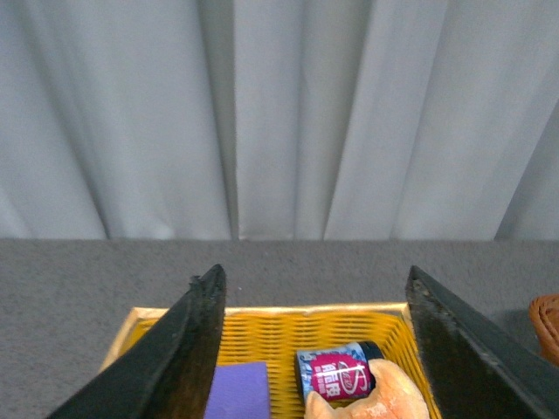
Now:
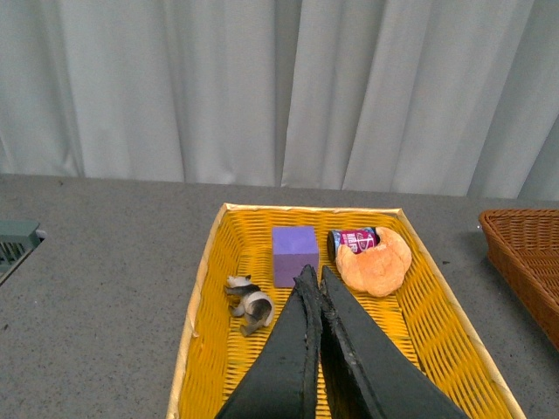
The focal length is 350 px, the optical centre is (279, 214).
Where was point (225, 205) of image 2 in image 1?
[136, 309]
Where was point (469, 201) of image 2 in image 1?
[499, 248]
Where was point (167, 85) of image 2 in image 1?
[48, 113]
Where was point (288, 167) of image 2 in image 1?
[245, 217]
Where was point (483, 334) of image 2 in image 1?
out of view
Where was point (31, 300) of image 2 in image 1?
out of view
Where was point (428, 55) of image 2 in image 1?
[447, 51]
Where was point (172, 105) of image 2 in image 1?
[64, 141]
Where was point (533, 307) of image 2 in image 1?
out of view
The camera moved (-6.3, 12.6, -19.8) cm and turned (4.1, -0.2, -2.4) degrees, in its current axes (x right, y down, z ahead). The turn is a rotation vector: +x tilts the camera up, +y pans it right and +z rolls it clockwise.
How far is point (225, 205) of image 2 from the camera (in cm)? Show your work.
In image 1: (136, 309)
Lens distortion: small
Without the rotation = (136, 309) rotated by (-4.1, 0.2, 2.4) degrees = (130, 330)
Disparity in y = 330 - 205 = 125 px
Pixels from centre = 330 - 214 = 116 px
Depth = (focal length * move down - pixels from centre * move ahead) / disparity = (350 * 12.6 - 116 * (-19.8)) / 125 = (4410 - (-2296.8)) / 125 = 6706.8 / 125 = 53.7 cm
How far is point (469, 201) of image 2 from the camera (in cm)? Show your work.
In image 1: (499, 248)
Lens distortion: small
Without the rotation = (499, 248) rotated by (-4.1, 0.2, 2.4) degrees = (501, 283)
Disparity in y = 283 - 201 = 82 px
Pixels from centre = 283 - 214 = 69 px
Depth = (focal length * move down - pixels from centre * move ahead) / disparity = (350 * 12.6 - 69 * (-19.8)) / 82 = (4410 - (-1366.2)) / 82 = 5776.2 / 82 = 70.4 cm
